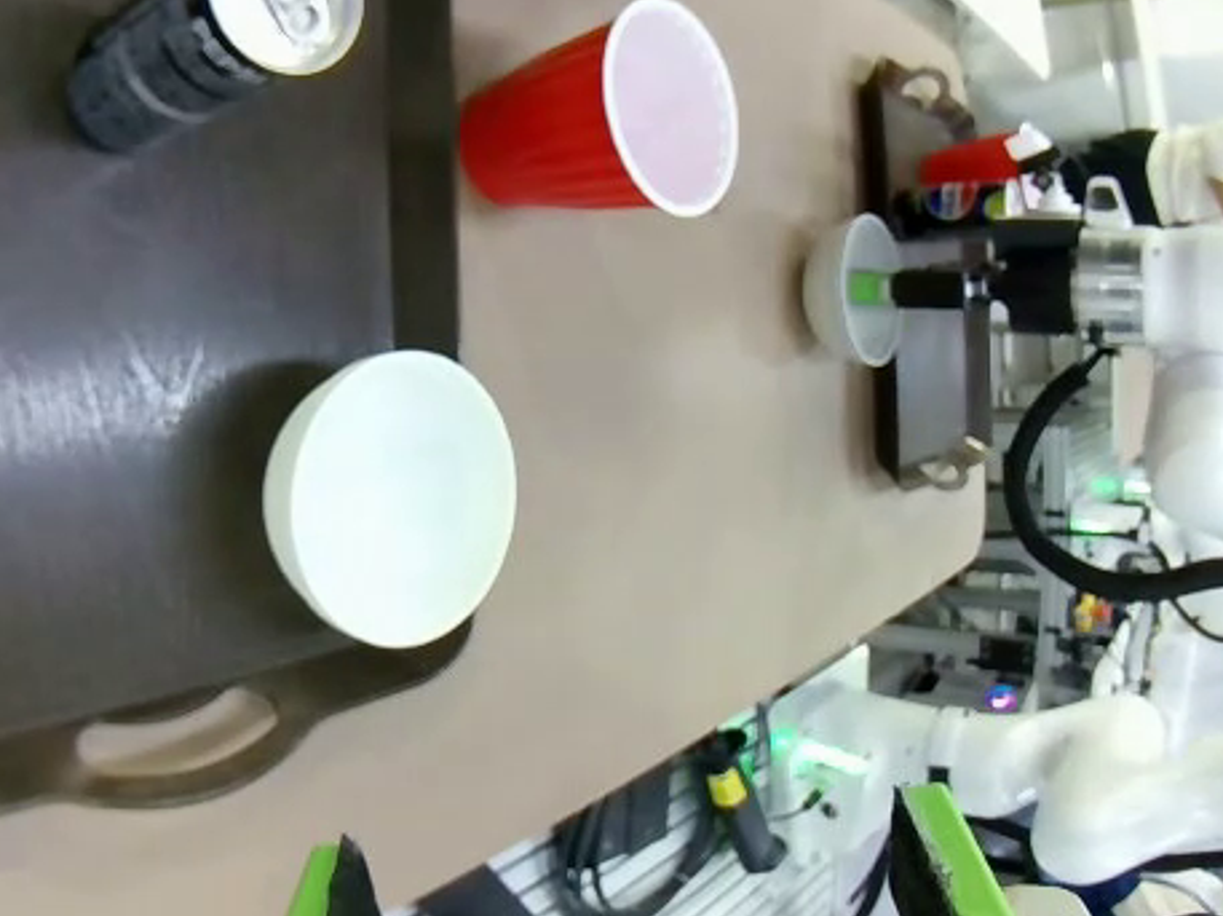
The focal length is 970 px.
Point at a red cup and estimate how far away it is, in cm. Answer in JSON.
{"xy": [555, 121], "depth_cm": 39.5}
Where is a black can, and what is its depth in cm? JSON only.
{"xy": [258, 9], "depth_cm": 23.7}
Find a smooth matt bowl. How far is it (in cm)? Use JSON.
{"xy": [389, 491], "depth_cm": 37.1}
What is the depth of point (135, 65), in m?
0.258
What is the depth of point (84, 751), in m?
0.311
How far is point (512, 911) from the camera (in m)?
0.683
